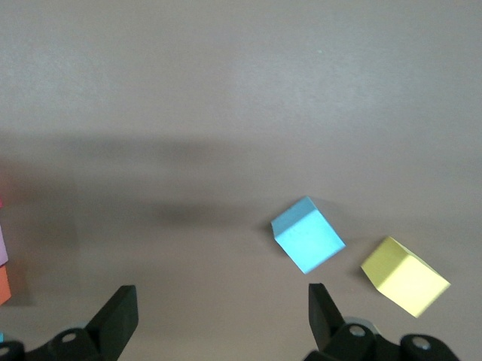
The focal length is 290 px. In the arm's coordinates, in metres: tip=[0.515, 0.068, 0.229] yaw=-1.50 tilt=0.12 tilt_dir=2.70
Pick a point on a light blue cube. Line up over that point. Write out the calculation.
Light blue cube: at (305, 235)
Where the gripper would land: (242, 189)
Offset right in the picture ≈ 0.075 m
Offset up in the picture ≈ -0.041 m
Picture right, in the arm's axes = (cos(yaw), sin(yaw)) = (cos(-1.50), sin(-1.50)) = (0.071, -0.997)
Picture up, in the arm's axes = (-sin(yaw), cos(yaw)) = (0.997, 0.071)
Move = offset right · picture right + offset up · picture up = 0.075 · (0.071, -0.997) + (-0.041) · (0.997, 0.071) = (-0.036, -0.078) m
New position = tip + move = (0.515, 0.068) + (-0.036, -0.078) = (0.479, -0.010) m
Length of the move = √((-0.036)² + (-0.078)²) = 0.086 m
Lined up before the move (within 0.02 m)? 0.086 ≥ 0.02, so no
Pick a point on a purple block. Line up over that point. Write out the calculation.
Purple block: at (4, 257)
Where the gripper would land: (242, 189)
Offset right in the picture ≈ -0.350 m
Offset up in the picture ≈ -0.101 m
Picture right, in the arm's axes = (cos(yaw), sin(yaw)) = (cos(-1.50), sin(-1.50)) = (0.071, -0.997)
Picture up, in the arm's axes = (-sin(yaw), cos(yaw)) = (0.997, 0.071)
Move = offset right · picture right + offset up · picture up = -0.350 · (0.071, -0.997) + (-0.101) · (0.997, 0.071) = (-0.126, 0.342) m
New position = tip + move = (0.515, 0.068) + (-0.126, 0.342) = (0.389, 0.410) m
Length of the move = √((-0.126)² + 0.342²) = 0.364 m
Lined up before the move (within 0.02 m)? 0.364 ≥ 0.02, so no
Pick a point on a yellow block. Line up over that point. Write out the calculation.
Yellow block: at (395, 271)
Where the gripper would land: (242, 189)
Offset right in the picture ≈ 0.183 m
Offset up in the picture ≈ -0.086 m
Picture right, in the arm's axes = (cos(yaw), sin(yaw)) = (cos(-1.50), sin(-1.50)) = (0.071, -0.997)
Picture up, in the arm's axes = (-sin(yaw), cos(yaw)) = (0.997, 0.071)
Move = offset right · picture right + offset up · picture up = 0.183 · (0.071, -0.997) + (-0.086) · (0.997, 0.071) = (-0.073, -0.189) m
New position = tip + move = (0.515, 0.068) + (-0.073, -0.189) = (0.442, -0.121) m
Length of the move = √((-0.073)² + (-0.189)²) = 0.203 m
Lined up before the move (within 0.02 m)? 0.203 ≥ 0.02, so no
